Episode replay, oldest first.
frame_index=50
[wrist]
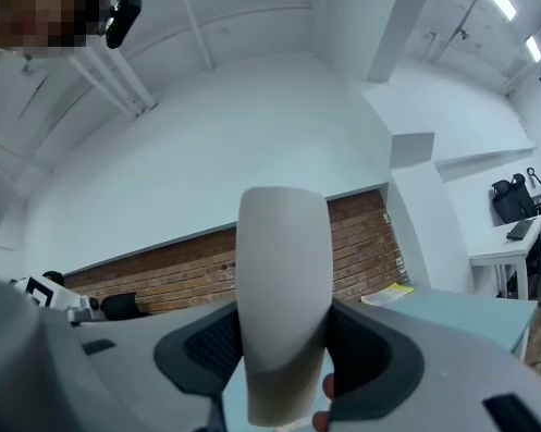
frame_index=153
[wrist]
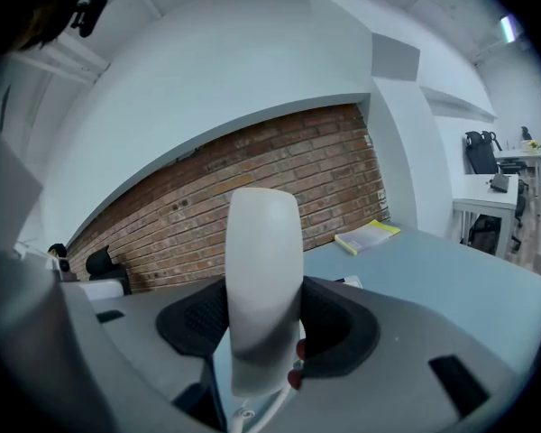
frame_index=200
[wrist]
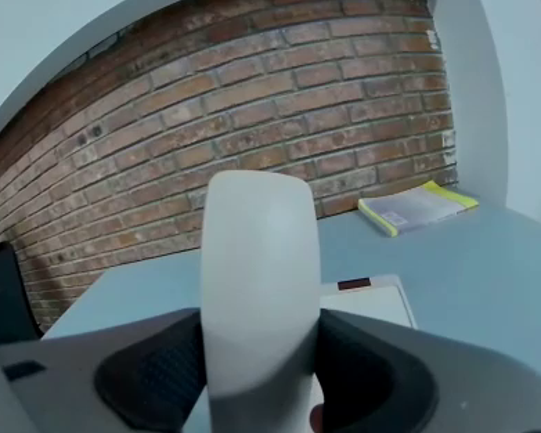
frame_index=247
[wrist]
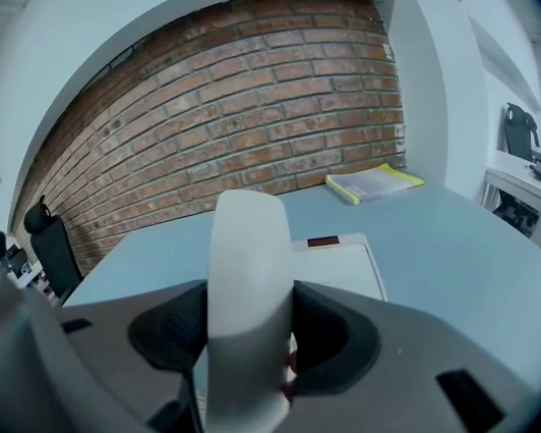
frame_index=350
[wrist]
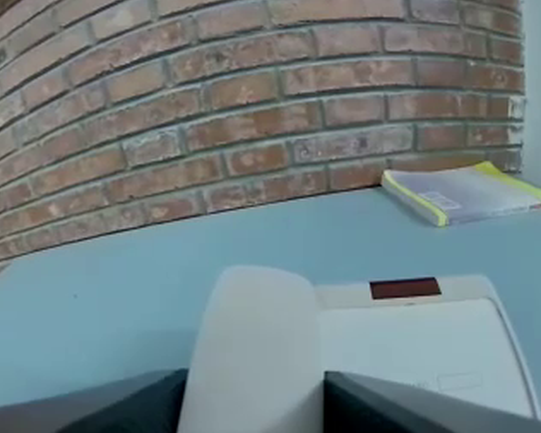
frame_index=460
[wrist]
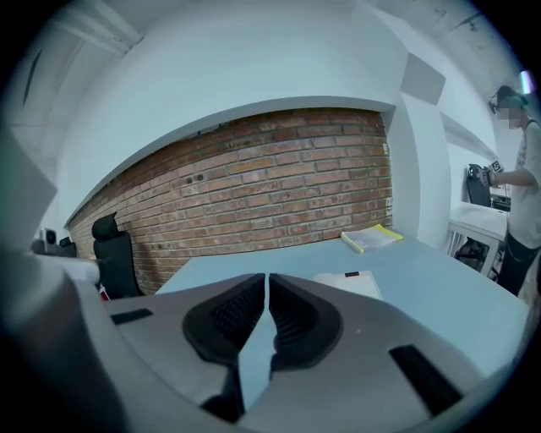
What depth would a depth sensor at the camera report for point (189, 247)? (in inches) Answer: 27.7 inches
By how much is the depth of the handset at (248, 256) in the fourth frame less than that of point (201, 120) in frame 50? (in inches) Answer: 42.8 inches
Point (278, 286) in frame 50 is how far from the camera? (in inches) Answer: 3.4 inches
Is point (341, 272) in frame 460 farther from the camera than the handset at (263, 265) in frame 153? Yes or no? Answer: yes
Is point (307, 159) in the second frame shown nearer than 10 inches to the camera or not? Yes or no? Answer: no
